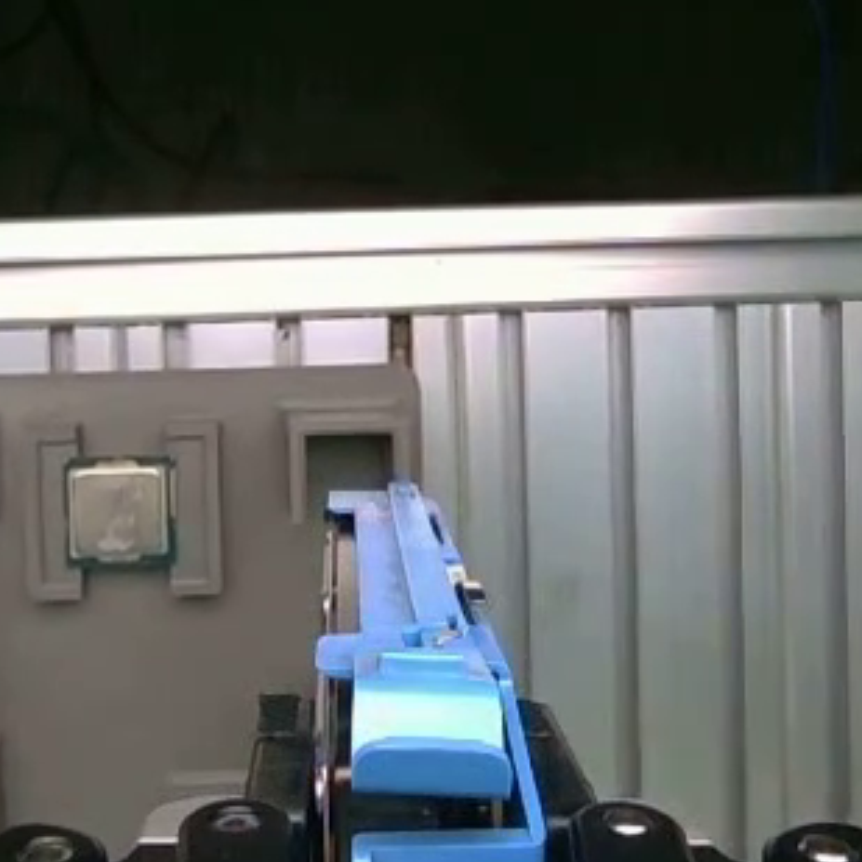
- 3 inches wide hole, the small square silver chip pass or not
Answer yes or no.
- Yes
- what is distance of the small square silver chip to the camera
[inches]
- 14.6 inches
